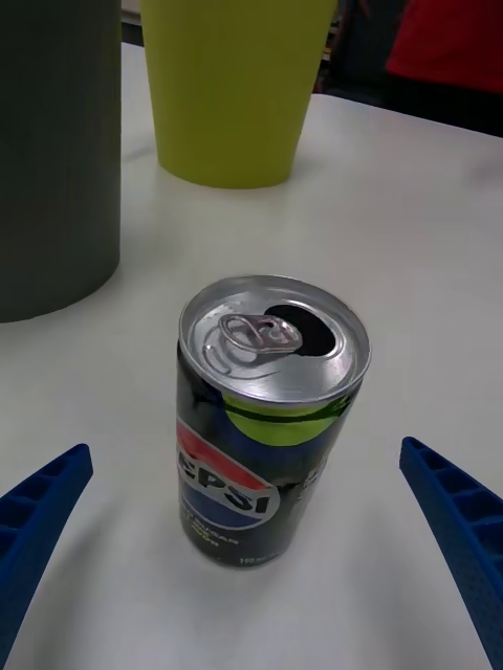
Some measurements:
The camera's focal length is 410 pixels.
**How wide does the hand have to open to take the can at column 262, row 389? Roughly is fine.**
About 5 cm.

